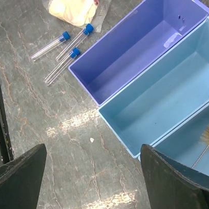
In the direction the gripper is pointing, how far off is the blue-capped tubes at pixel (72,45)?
10 in from the fingertips.
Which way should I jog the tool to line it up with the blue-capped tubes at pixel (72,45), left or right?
Left!
